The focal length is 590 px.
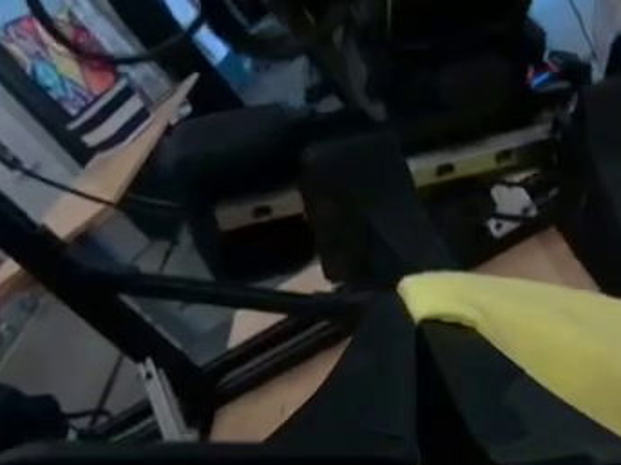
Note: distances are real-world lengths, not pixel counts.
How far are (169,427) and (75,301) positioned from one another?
0.559ft

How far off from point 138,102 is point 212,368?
2.793 m

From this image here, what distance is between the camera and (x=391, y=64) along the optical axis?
0.185 metres

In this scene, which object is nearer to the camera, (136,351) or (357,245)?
(357,245)

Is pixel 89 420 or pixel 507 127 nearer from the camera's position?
pixel 507 127

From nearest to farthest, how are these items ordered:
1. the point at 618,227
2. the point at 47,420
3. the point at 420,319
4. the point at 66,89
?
the point at 420,319
the point at 618,227
the point at 47,420
the point at 66,89

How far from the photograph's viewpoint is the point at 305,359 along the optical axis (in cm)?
67.9

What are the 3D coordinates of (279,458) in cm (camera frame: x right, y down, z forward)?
(-0.2, 1.3, 3.5)

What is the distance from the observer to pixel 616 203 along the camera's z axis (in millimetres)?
151

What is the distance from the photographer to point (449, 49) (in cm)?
18.4

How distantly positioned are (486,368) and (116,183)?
2.705 m

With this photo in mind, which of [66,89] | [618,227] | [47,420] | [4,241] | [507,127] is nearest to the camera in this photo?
[618,227]

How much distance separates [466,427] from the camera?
6.4 centimetres

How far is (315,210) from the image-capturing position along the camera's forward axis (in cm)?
17.7

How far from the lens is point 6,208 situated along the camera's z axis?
1.947 ft

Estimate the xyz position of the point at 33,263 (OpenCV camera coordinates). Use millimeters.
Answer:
(-280, 31, 617)

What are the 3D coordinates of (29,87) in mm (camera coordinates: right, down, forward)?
(-1613, -838, 3475)

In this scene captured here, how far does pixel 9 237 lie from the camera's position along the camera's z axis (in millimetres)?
602

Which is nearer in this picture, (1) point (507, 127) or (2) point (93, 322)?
(1) point (507, 127)

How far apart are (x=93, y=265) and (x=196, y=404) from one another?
0.207 m

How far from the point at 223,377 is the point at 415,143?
59.3cm

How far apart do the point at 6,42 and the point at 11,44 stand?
3.2cm

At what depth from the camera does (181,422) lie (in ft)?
2.217
